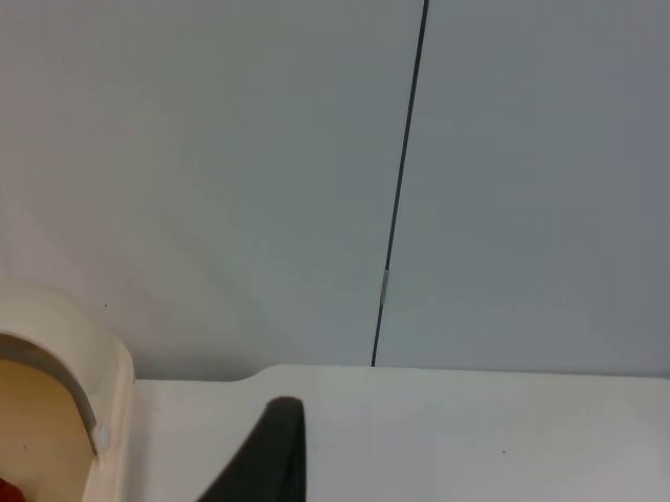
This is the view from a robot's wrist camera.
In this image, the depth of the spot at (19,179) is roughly 58.0 cm.
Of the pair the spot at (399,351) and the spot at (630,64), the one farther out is the spot at (399,351).
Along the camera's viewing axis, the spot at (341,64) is 51.7 cm out.
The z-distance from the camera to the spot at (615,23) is 50.1 cm.
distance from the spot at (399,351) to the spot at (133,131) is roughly 38.0 cm
